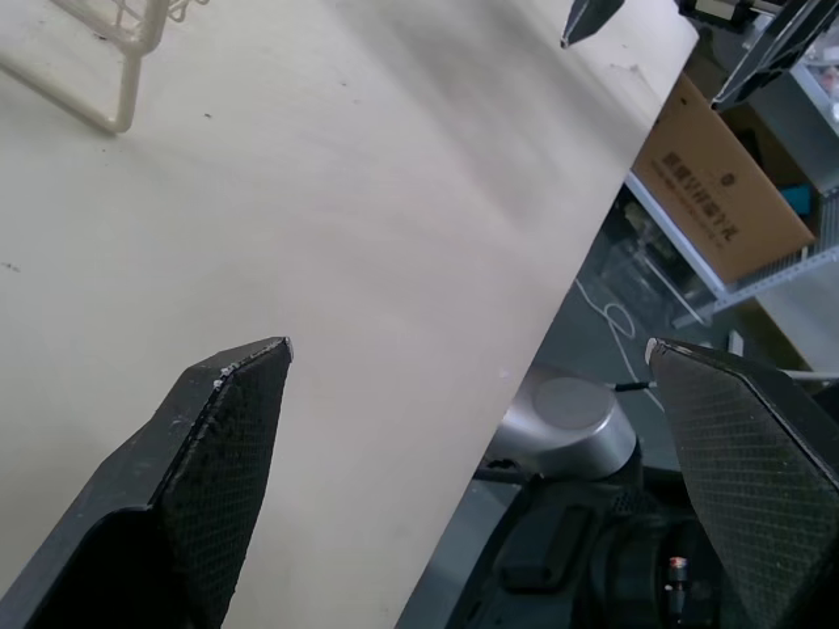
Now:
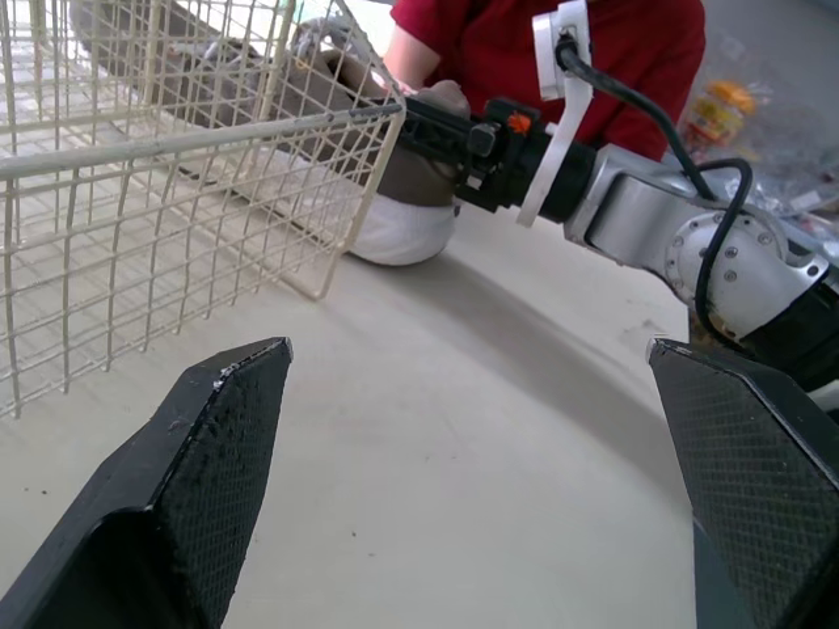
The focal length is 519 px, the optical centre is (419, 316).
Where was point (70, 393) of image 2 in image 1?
out of view
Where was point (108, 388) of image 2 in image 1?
out of view
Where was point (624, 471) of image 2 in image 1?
[570, 141]
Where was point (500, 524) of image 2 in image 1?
[458, 122]
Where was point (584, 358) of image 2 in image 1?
[564, 61]
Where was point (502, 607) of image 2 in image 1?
[447, 163]
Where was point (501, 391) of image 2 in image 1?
[483, 47]
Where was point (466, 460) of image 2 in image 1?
[441, 75]
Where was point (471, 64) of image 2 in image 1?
out of view
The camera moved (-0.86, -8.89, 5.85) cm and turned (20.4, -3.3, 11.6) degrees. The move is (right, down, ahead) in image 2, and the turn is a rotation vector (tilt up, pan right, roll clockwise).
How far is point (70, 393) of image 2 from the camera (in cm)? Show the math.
In image 1: out of view, so can't triangulate
Depth by eye ≈ 17.7 cm
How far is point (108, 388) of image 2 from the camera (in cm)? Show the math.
In image 1: out of view, so can't triangulate
Depth by eye ≈ 18.4 cm
